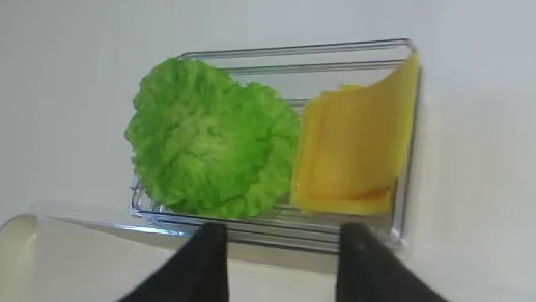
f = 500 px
Relative to the gripper, how far over to the left or right is the lettuce at x=215, y=137? A rough figure will do.
5 cm to the left or so.
60 cm forward along the gripper axis — would that still leave it short of the lettuce at x=215, y=137? (yes/no)
No
Report the depth value at the cheese at x=356, y=143. A rough figure will do.
Roughly 33 cm from the viewpoint.
Can you confirm the jaws are lined up with the cheese at x=356, y=143 to within 4 cm? (yes/no)
No
